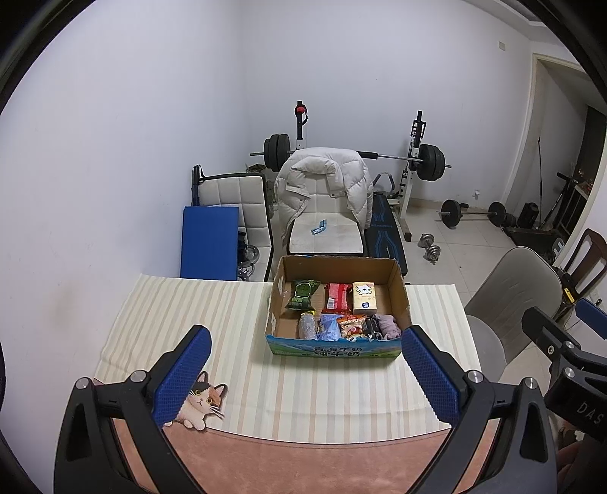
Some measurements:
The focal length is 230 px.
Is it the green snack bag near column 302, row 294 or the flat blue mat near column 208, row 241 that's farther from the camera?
The flat blue mat.
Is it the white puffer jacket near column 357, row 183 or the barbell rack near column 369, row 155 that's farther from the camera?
The barbell rack.
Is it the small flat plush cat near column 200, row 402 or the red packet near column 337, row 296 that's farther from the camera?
The red packet.
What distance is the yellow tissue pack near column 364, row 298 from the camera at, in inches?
Roughly 24.0 in.
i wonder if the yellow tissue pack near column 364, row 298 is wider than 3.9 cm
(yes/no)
Yes.
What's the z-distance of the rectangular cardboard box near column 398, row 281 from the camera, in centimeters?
Roughly 58.9 cm.
